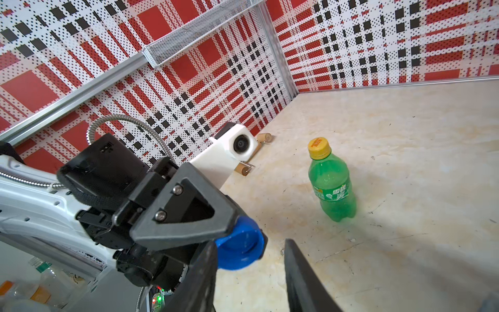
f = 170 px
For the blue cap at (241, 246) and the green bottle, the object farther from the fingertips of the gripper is the green bottle.
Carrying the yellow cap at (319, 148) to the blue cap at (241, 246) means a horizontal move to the left in the frame.
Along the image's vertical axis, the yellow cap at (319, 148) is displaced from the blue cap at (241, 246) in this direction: up.
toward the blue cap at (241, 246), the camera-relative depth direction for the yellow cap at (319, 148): closer
